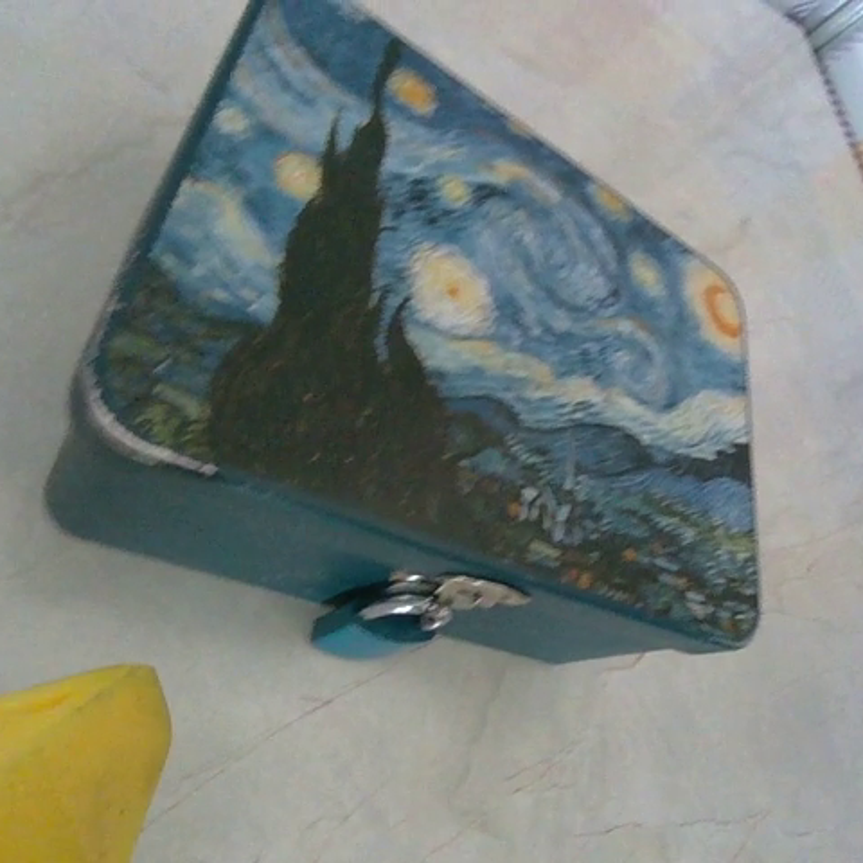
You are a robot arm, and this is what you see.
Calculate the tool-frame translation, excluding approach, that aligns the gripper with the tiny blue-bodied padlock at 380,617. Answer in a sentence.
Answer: Aligning the claw with the tiny blue-bodied padlock at 380,617 in the end effector's frame takes 1.3 in left and 1.8 in down.
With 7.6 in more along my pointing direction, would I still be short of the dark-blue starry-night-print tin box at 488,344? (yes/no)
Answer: no
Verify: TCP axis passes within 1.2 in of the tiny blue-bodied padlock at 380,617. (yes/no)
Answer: no
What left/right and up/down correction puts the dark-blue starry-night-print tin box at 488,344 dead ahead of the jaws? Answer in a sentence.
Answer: The offset is 0.2 in left and 0.8 in up.
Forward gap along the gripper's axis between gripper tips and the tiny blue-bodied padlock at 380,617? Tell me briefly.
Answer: About 2.7 in, forward only.
